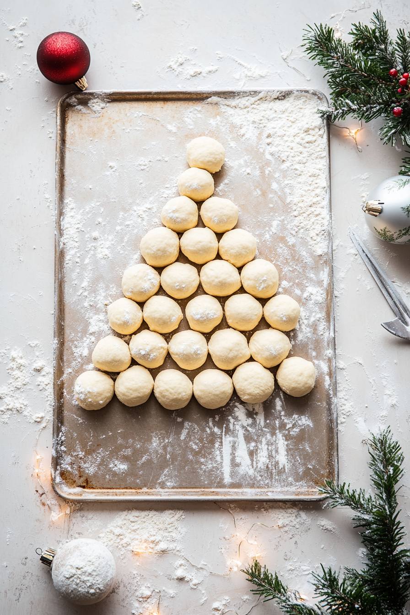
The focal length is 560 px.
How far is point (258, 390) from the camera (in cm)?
60.3
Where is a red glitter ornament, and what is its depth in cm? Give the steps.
Location: (64, 59)
Edge pixels: (46, 36), (86, 87)
Size in pixels = √((86 − 46)² + (87 − 36)²) = 65 px
Actual size ≈ 7.0 cm
Distance from the camera = focal length × actual size ÷ size in pixels = 560 × 7.0 ÷ 65 = 60.3 cm
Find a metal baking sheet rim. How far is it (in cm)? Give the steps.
Location: (57, 325)
Edge pixels: (149, 91), (189, 500)
Size in pixels = √((189 − 149)² + (500 − 91)²) = 411 px
Actual size ≈ 45.7 cm
Distance from the camera = focal length × actual size ÷ size in pixels = 560 × 45.7 ÷ 411 = 62.3 cm
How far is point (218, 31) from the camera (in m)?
0.66
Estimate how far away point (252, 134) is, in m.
0.65
